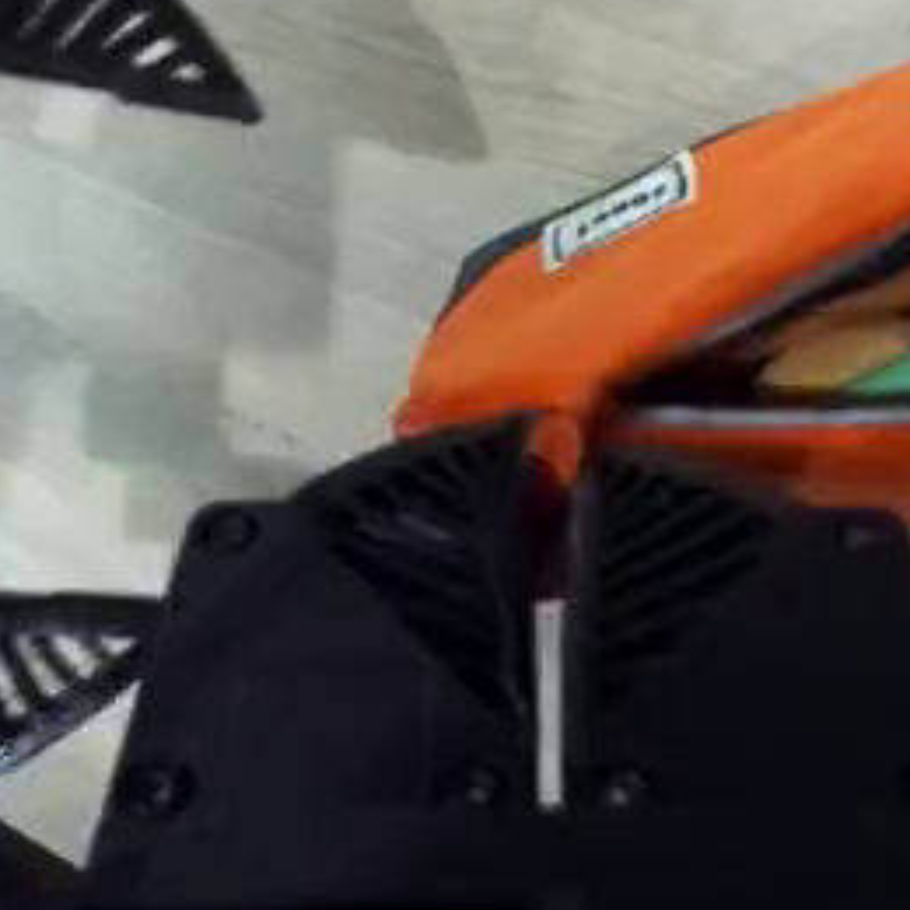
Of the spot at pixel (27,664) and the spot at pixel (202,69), the spot at pixel (27,664) is higher.
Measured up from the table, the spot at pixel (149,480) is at 0 inches.
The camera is 13 inches above the table.
